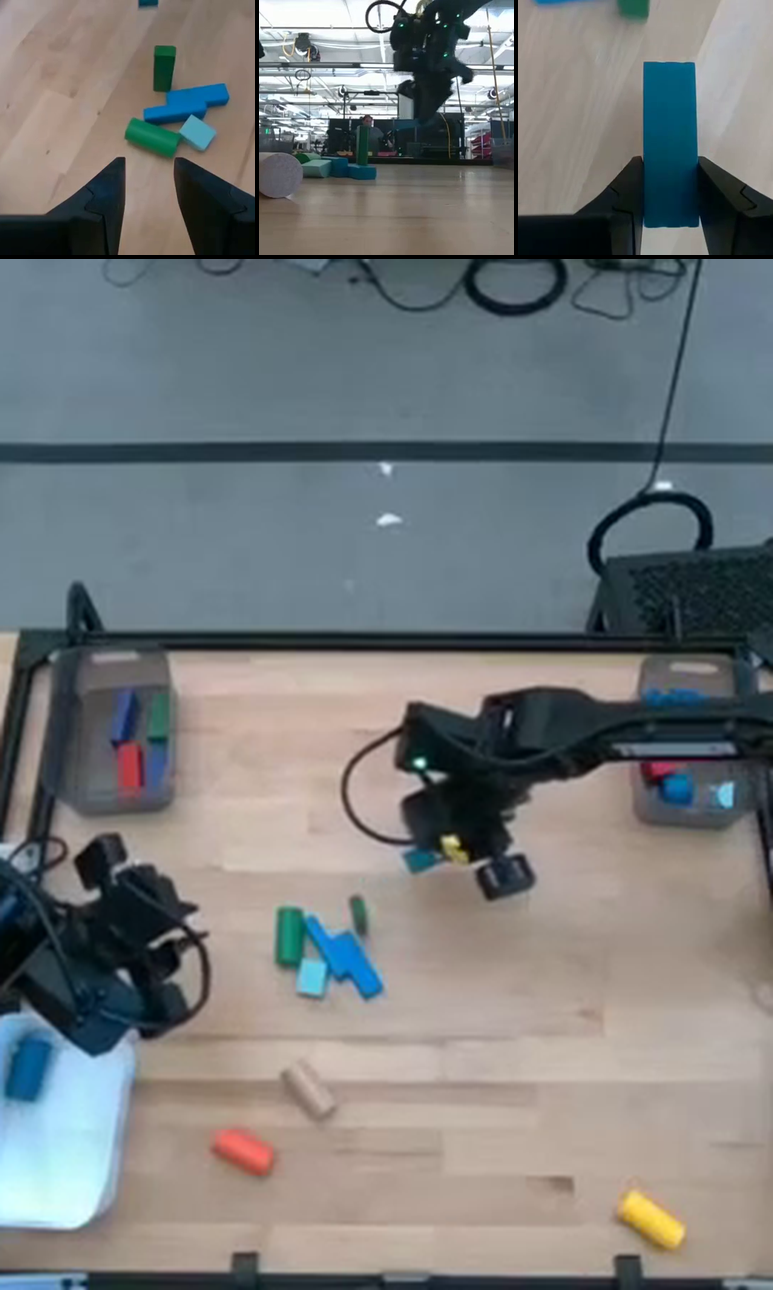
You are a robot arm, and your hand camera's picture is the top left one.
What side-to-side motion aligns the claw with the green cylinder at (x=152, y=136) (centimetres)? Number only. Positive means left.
-1.9
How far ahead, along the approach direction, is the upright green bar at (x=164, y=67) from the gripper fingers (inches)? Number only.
7.0
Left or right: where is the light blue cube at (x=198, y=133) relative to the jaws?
right
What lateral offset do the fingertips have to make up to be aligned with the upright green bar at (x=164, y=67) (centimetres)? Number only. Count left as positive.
-3.3
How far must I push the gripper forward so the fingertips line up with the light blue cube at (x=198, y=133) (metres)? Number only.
0.157
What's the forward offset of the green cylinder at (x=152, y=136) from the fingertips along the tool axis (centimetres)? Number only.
15.1
